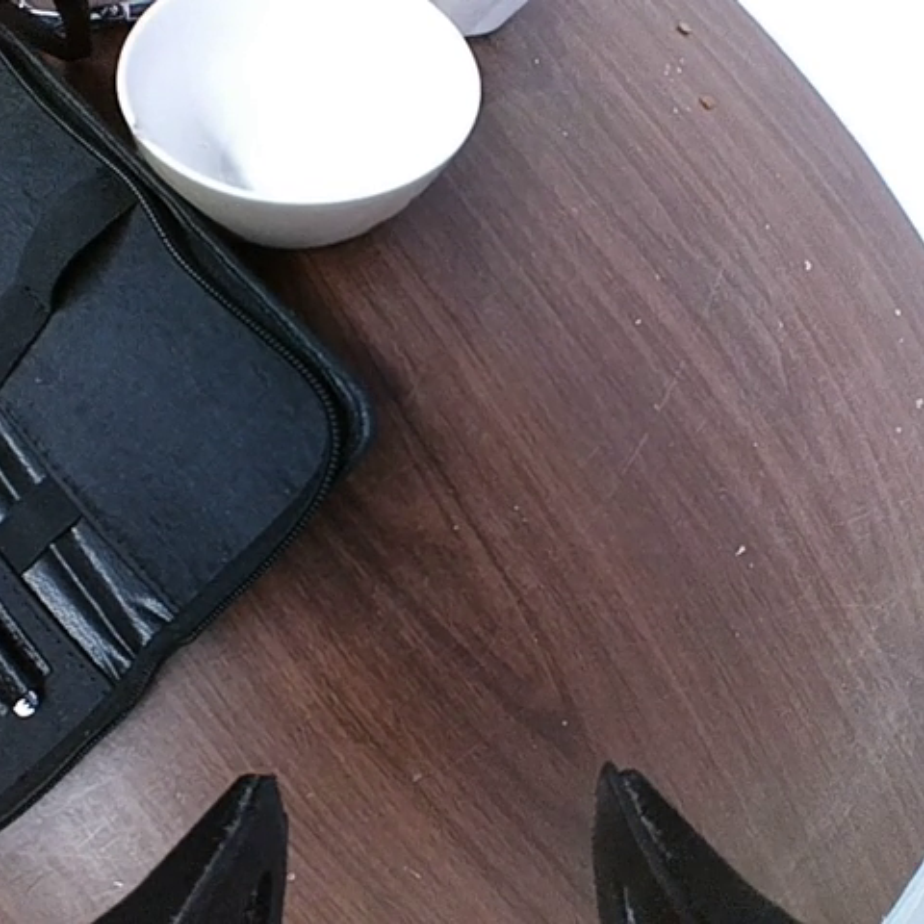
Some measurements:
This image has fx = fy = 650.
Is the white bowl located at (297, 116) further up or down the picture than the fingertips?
up

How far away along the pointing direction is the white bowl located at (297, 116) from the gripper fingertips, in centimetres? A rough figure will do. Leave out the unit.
20

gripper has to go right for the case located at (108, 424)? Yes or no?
no

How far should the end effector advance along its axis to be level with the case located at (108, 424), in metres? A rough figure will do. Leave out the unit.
0.10

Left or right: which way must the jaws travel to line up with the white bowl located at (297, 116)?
left

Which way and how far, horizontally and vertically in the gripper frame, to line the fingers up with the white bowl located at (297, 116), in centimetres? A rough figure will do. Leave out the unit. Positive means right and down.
[-5, -12]

